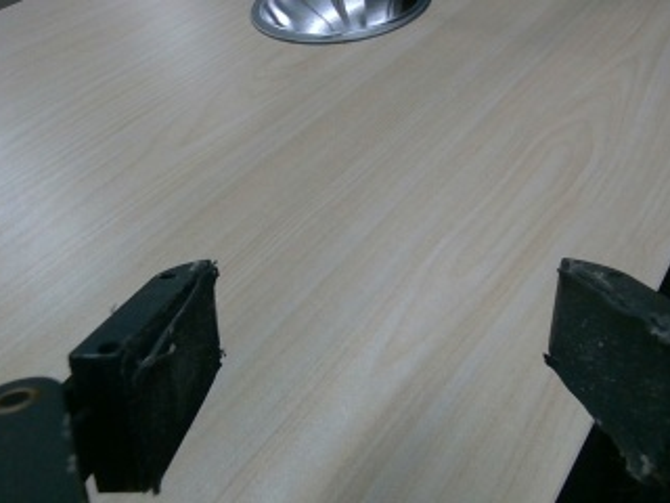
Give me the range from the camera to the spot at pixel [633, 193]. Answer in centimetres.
The depth is 20.0 centimetres.
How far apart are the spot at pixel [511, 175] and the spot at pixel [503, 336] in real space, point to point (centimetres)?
That's roughly 9.0 centimetres.
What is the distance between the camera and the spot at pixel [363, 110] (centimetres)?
26.7 centimetres, roughly.
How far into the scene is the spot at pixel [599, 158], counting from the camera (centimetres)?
Maybe 21.7 centimetres.
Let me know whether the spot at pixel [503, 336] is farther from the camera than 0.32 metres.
Nope.
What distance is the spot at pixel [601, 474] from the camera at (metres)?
0.131 metres or so.
